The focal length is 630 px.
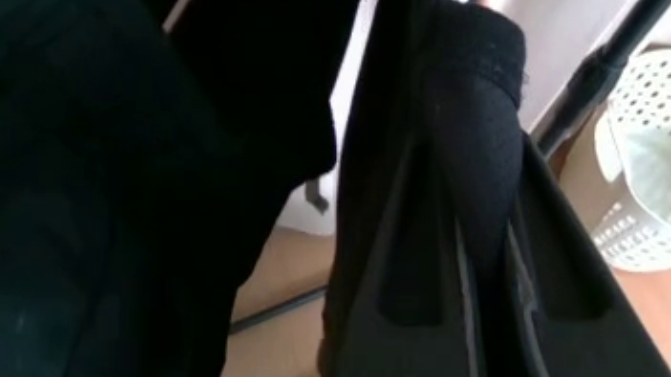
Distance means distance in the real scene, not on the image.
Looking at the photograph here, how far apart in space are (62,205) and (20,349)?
4.0 centimetres

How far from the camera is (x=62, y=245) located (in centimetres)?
19.3

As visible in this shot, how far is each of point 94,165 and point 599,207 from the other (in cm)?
104.2

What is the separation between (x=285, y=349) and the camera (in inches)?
46.70

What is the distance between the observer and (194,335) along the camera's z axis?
22.1 centimetres

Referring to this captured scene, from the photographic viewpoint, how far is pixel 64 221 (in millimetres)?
193

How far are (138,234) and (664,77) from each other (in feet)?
3.82

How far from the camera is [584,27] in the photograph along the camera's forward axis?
0.82 m

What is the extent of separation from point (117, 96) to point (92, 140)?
0.055 feet

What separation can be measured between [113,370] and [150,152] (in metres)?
0.07

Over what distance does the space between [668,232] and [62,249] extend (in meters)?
1.00

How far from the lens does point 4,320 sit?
182mm

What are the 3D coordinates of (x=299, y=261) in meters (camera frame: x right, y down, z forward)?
(-0.065, 0.141, 1.250)

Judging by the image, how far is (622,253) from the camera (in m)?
1.14

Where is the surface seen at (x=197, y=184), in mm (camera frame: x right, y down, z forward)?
(-44, -2, 212)

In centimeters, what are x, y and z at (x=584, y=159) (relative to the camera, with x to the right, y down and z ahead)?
(46.3, -5.3, 110.7)

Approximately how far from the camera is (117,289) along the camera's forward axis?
20.7 centimetres

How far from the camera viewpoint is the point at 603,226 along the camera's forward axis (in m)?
1.10
